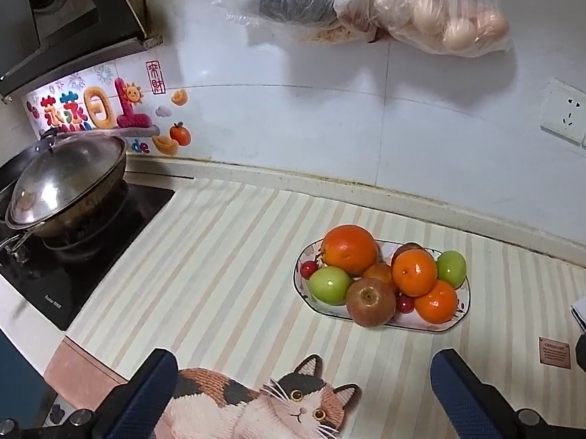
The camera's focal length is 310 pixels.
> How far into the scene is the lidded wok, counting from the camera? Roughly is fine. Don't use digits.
forty-five centimetres
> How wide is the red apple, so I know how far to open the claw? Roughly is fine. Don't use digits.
six centimetres
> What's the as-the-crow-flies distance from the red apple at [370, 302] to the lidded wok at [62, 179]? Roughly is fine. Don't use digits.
fifty-nine centimetres
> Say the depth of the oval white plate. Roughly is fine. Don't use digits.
forty-four centimetres
